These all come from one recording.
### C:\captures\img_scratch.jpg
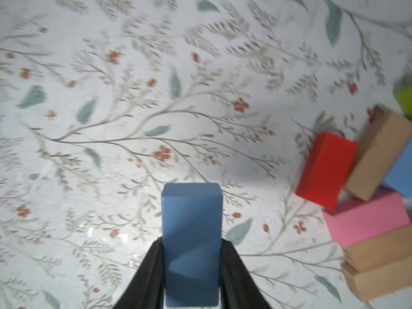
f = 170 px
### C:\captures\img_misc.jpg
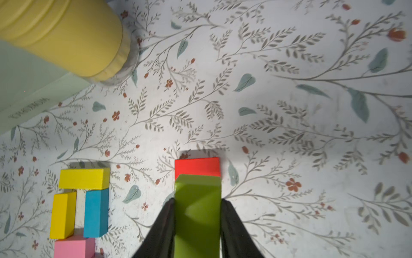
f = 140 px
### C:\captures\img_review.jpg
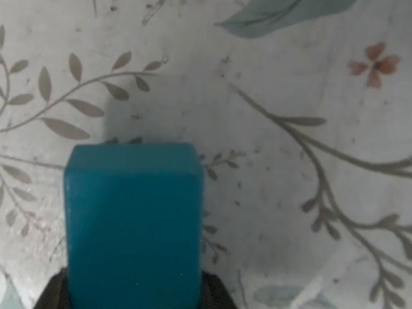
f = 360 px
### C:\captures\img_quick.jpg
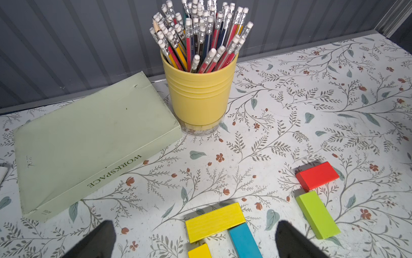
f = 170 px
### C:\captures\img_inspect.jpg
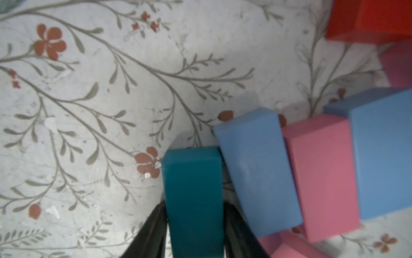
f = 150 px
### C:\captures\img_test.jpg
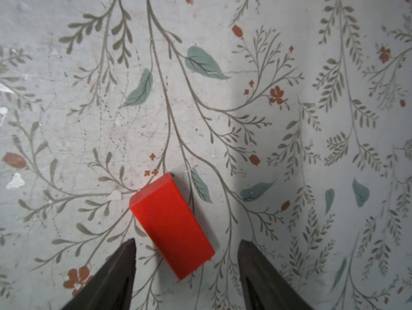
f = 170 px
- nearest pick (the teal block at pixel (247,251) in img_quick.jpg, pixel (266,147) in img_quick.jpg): teal block at pixel (247,251) in img_quick.jpg
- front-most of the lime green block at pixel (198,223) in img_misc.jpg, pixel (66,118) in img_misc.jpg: lime green block at pixel (198,223) in img_misc.jpg
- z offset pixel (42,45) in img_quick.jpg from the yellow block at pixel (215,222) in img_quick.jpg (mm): 78
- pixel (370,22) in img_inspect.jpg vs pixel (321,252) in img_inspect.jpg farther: pixel (321,252) in img_inspect.jpg
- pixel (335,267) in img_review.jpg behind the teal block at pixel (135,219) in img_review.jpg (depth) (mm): 35
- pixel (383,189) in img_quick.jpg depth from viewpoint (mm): 310
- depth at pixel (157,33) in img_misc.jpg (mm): 258
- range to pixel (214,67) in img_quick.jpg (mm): 233
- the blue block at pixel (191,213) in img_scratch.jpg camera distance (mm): 81
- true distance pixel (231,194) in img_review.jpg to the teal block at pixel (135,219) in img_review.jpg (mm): 34
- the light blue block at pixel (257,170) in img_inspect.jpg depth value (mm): 78
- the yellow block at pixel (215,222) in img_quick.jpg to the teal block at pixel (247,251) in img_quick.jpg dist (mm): 56
